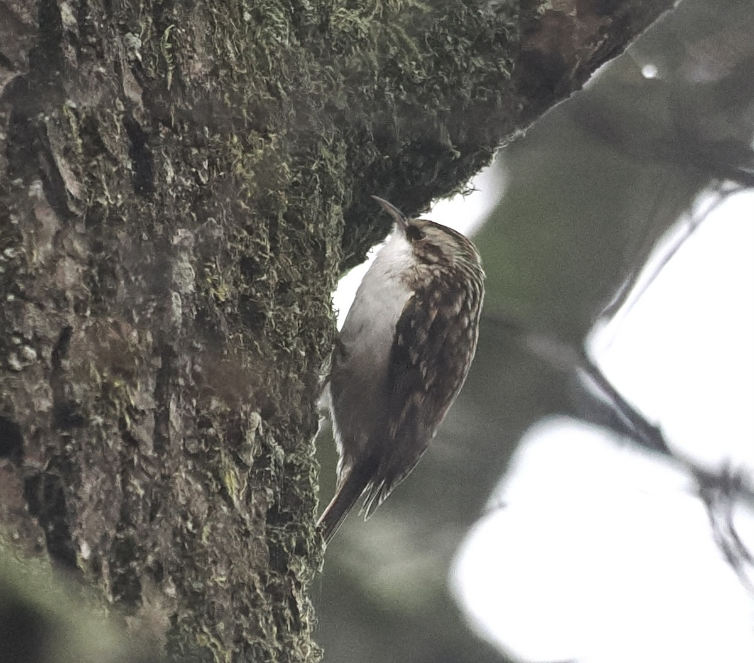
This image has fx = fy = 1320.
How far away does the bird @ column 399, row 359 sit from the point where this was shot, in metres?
0.42
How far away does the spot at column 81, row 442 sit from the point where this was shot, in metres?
0.27
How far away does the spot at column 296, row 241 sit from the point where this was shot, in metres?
0.34
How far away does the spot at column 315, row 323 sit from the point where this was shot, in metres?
0.34
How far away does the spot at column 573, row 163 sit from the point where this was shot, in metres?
0.43
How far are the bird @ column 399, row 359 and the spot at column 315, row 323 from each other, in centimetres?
8
